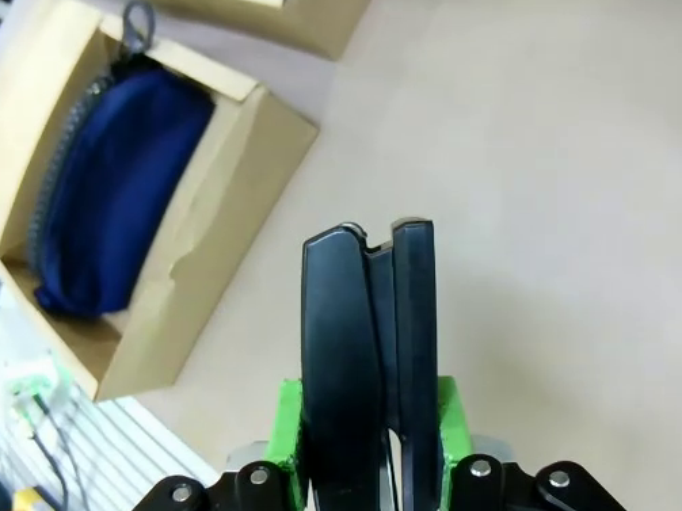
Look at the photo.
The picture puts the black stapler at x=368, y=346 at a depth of 11.8 cm.
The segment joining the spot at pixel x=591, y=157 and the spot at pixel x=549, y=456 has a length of 19.1 cm.
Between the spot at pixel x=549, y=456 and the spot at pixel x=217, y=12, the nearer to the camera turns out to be the spot at pixel x=549, y=456.
